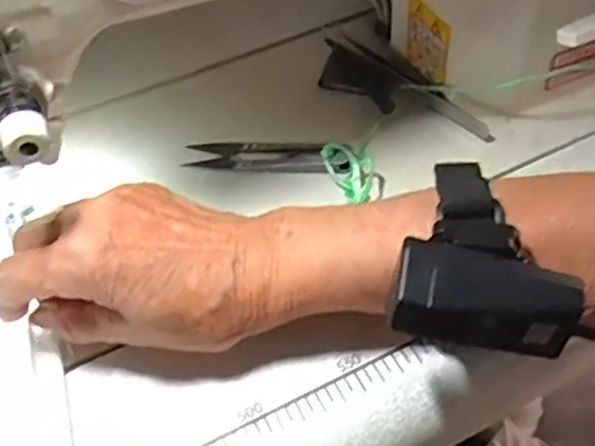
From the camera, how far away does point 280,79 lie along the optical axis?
45.5 cm

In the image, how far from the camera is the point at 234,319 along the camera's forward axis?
296 millimetres

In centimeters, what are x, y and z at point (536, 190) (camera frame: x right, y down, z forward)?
(10.3, -1.4, 29.5)

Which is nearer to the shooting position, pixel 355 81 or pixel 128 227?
pixel 128 227

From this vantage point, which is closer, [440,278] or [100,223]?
[440,278]

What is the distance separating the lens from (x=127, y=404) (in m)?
0.32

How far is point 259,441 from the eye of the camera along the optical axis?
303mm

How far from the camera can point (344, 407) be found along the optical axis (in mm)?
309

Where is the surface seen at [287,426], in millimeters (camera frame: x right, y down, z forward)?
(-4, 90, 305)

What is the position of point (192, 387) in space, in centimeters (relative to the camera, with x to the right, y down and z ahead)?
(-4.8, 7.6, 32.1)

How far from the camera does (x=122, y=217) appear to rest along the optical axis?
0.966ft

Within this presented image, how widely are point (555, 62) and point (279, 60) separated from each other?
6.97 inches

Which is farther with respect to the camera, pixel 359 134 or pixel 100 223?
pixel 359 134

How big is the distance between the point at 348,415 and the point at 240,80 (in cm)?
25.0

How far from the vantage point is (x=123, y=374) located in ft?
1.07

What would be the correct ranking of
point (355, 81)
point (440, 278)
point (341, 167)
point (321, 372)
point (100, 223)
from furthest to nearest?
point (355, 81) > point (341, 167) > point (321, 372) > point (100, 223) > point (440, 278)

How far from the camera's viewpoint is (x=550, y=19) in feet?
1.19

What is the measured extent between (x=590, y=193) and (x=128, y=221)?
196mm

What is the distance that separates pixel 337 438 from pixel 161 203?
130 mm

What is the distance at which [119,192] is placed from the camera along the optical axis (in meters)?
0.31

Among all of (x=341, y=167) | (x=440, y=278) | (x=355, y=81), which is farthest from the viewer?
(x=355, y=81)

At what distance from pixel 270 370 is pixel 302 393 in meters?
0.02

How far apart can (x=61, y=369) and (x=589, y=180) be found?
253 millimetres
